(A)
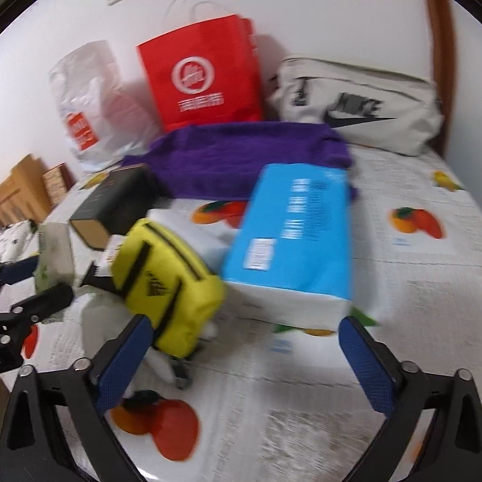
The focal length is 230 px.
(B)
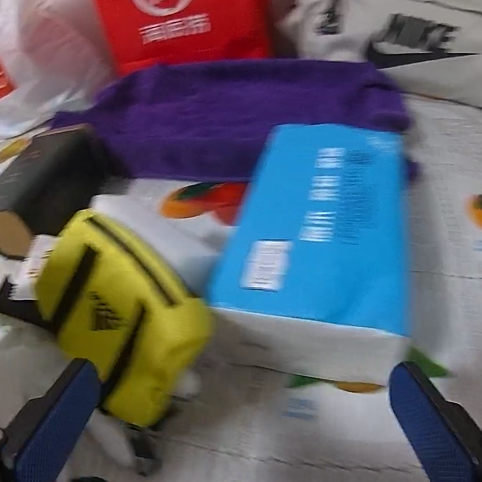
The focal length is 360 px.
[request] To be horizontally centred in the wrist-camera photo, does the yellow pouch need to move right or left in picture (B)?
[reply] right
